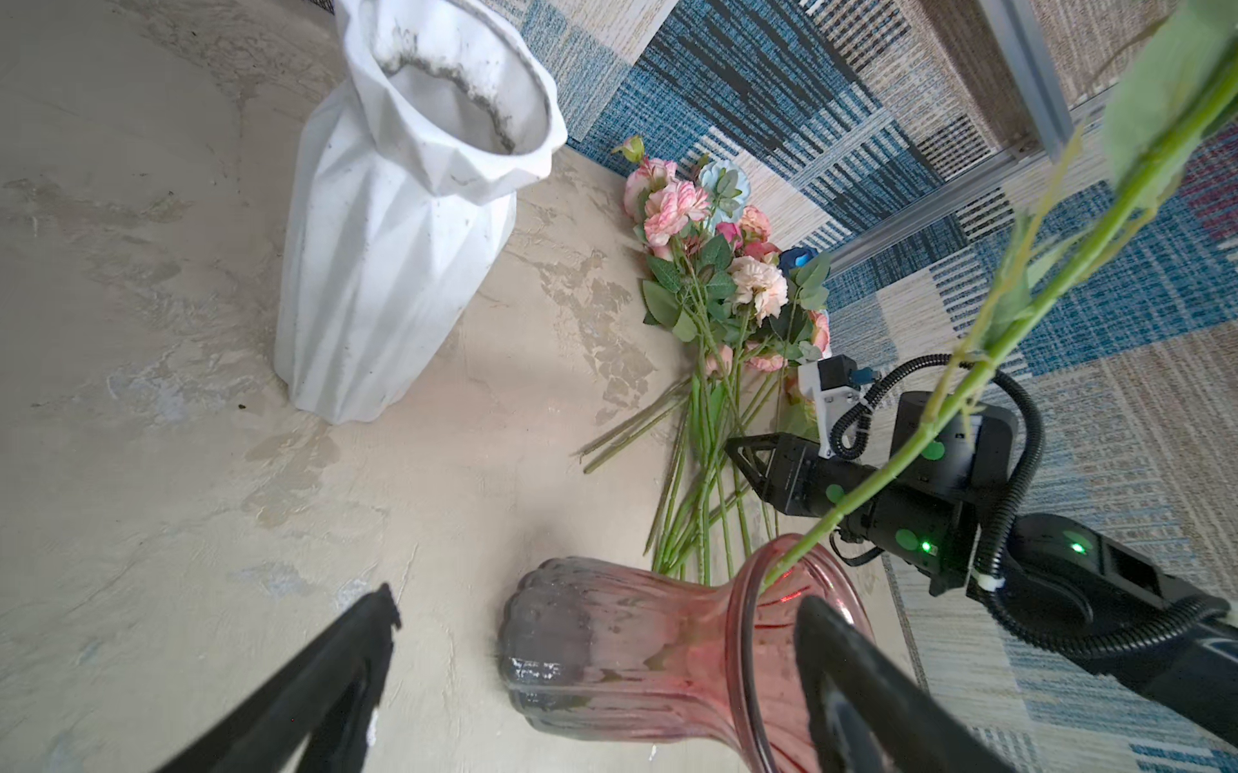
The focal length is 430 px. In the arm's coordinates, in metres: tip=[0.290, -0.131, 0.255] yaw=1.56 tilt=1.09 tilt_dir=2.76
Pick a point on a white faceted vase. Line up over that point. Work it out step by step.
White faceted vase: at (394, 220)
Where the gripper would land: (362, 629)
Gap right in the picture: about -0.055 m, ignoring height (the point only appears right of the landing spot because of the viewpoint)
Gap up in the picture: about 0.107 m
Picture right, in the arm's axes = (cos(yaw), sin(yaw)) = (cos(1.56), sin(1.56)) = (0.011, 1.000)
Picture up, in the arm's axes = (-sin(yaw), cos(yaw)) = (-1.000, 0.011)
Move = gap right * picture right + gap up * picture up = -0.055 * (0.011, 1.000) + 0.107 * (-1.000, 0.011) = (-0.108, -0.054) m
New position = tip + move = (0.290, -0.131) + (-0.108, -0.054) = (0.182, -0.185) m
Distance to move = sqrt((-0.108)^2 + (-0.054)^2) = 0.121 m
Lined up before moving (within 0.02 m)? 0.121 >= 0.02, so no
